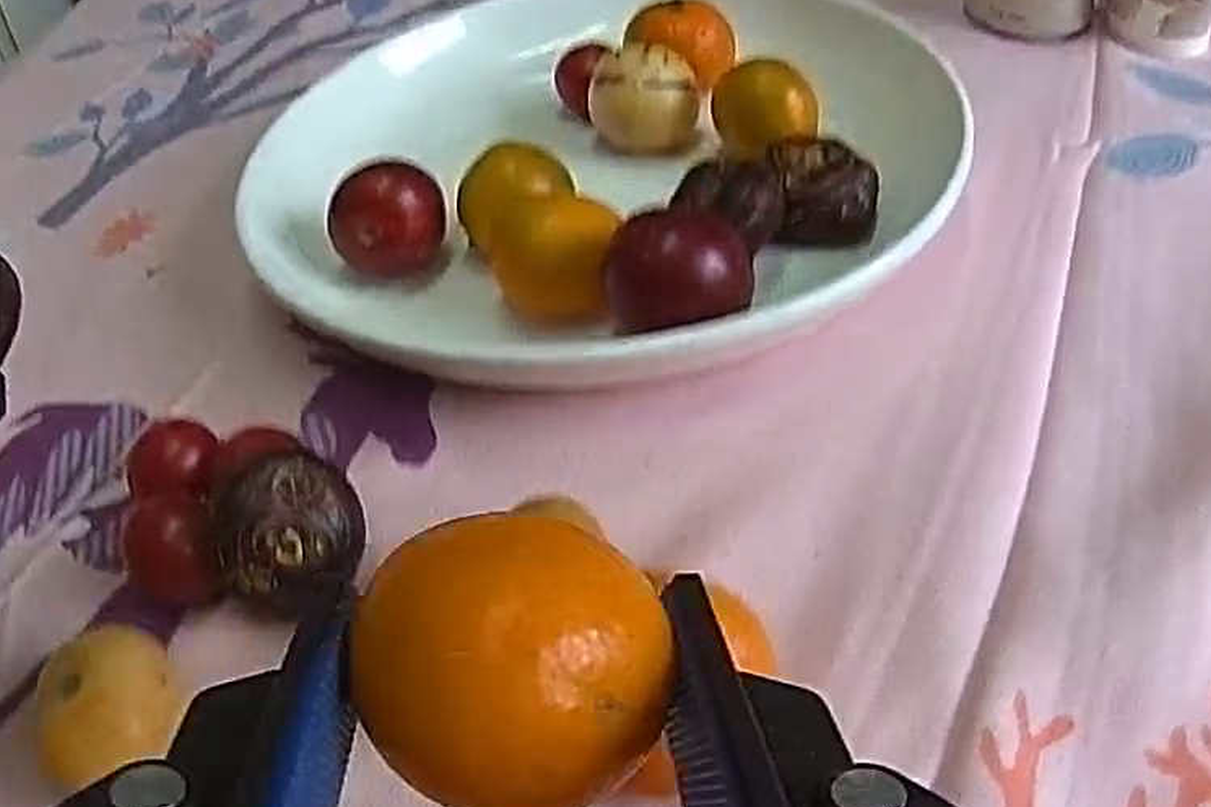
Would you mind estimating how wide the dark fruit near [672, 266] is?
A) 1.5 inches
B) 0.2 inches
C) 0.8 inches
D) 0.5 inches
A
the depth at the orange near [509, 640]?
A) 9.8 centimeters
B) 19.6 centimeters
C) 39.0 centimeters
A
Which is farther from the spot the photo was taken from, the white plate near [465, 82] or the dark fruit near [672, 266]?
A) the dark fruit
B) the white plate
B
